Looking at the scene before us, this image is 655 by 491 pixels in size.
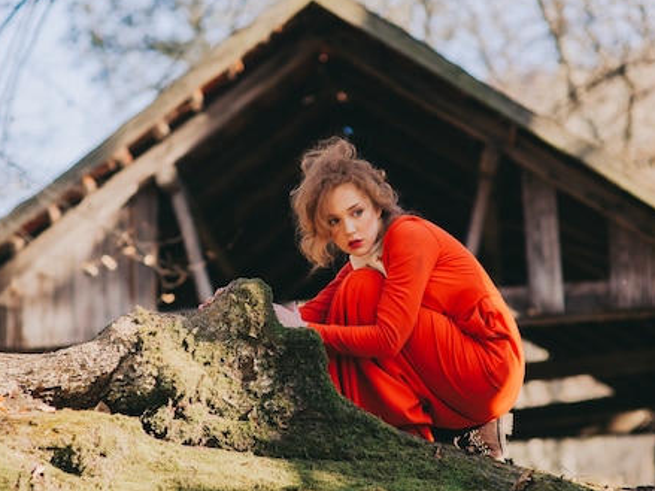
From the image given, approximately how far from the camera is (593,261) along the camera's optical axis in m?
10.3

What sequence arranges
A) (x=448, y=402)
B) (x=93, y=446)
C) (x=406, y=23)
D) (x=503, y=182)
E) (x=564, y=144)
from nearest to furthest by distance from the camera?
(x=93, y=446) < (x=448, y=402) < (x=564, y=144) < (x=503, y=182) < (x=406, y=23)

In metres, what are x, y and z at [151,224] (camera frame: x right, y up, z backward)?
(-1.47, 0.17, -8.67)

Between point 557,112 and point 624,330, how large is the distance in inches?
288

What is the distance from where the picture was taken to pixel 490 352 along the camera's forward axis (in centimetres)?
411

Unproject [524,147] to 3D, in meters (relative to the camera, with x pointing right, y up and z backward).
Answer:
(1.57, 0.79, -8.32)

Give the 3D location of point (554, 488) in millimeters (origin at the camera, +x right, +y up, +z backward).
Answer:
(663, -711, -3020)

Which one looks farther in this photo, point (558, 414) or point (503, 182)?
point (558, 414)

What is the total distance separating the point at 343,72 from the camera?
375 inches

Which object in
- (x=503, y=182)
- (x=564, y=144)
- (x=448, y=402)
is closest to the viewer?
(x=448, y=402)

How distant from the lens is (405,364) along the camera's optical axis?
4.01 m

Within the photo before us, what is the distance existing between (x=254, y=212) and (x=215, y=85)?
2623 millimetres

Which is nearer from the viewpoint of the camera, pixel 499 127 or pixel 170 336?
pixel 170 336

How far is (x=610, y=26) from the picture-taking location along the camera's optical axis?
18312 mm

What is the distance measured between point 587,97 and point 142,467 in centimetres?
1765

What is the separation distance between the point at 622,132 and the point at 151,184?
39.8ft

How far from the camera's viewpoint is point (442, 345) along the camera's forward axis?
4028 millimetres

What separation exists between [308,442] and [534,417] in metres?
8.74

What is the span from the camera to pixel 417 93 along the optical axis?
8534 mm

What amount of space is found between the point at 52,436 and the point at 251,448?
613 millimetres

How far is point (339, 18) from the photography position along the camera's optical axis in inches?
324

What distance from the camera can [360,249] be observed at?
4.36 m
